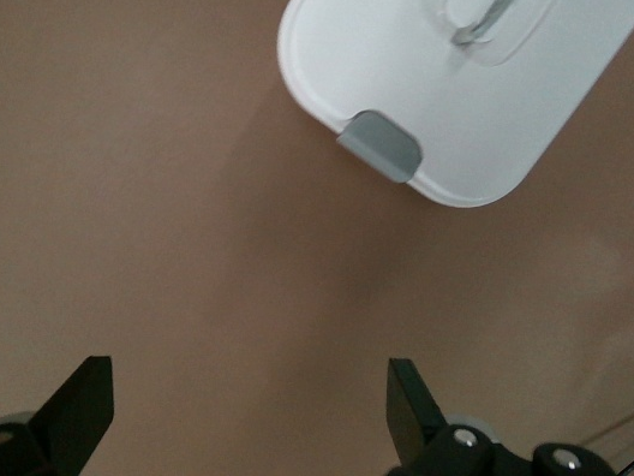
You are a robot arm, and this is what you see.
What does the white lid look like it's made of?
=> It looks like it's made of plastic.
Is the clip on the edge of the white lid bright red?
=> No, the clip on the edge of the white lid is grey.
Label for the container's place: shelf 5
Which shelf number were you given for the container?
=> The container should go on shelf 5.
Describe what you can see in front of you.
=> A white container lid with rounded corners and a grey clip comes in from the upper right, over a plain brown surface. My two black gripper fingers show along the bottom of the view, with nothing held between them.
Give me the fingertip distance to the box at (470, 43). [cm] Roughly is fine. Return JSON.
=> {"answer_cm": 31}
